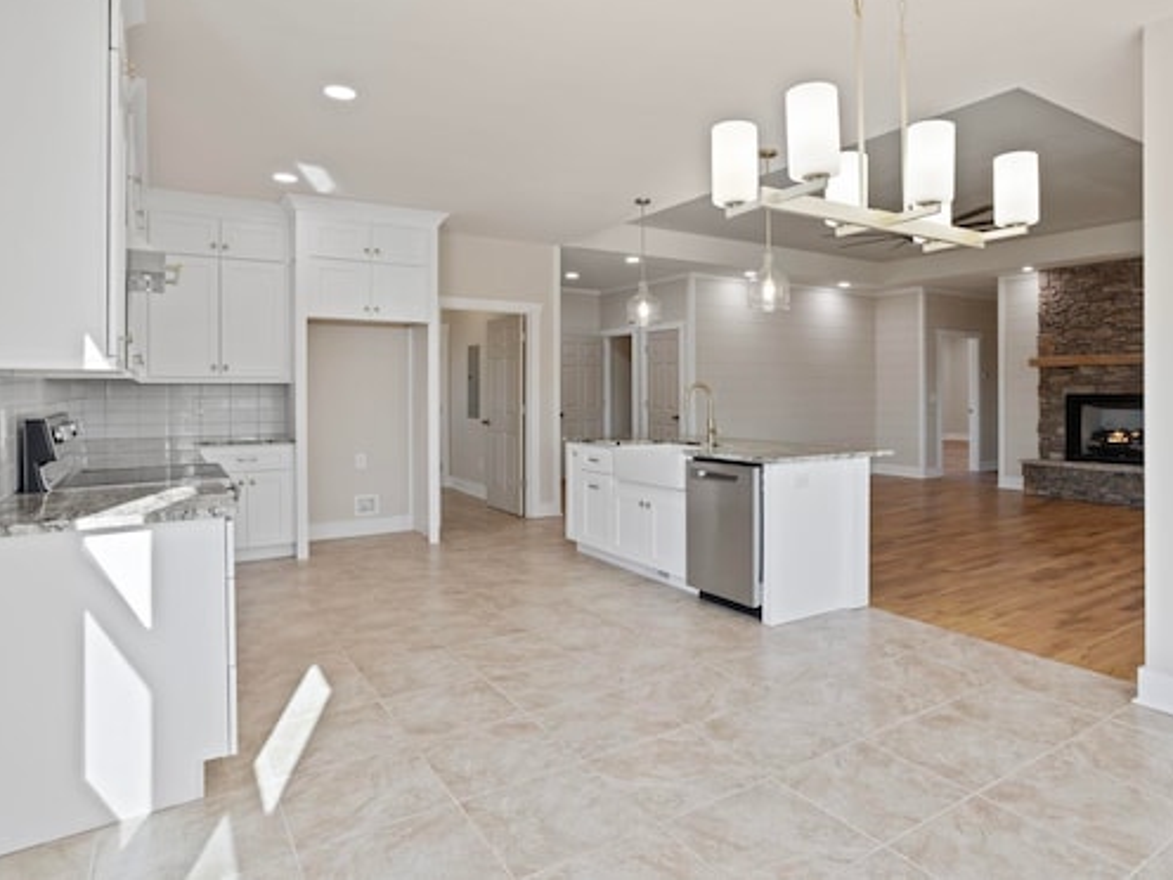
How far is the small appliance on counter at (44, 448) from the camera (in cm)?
269.3
